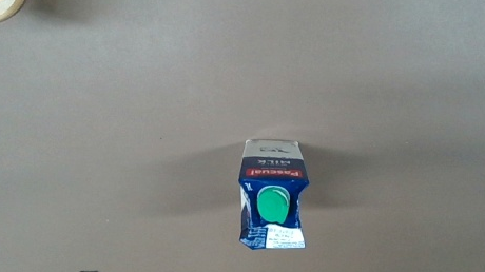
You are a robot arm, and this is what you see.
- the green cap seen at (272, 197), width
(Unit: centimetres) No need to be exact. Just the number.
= 3
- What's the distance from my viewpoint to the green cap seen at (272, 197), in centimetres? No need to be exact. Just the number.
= 40
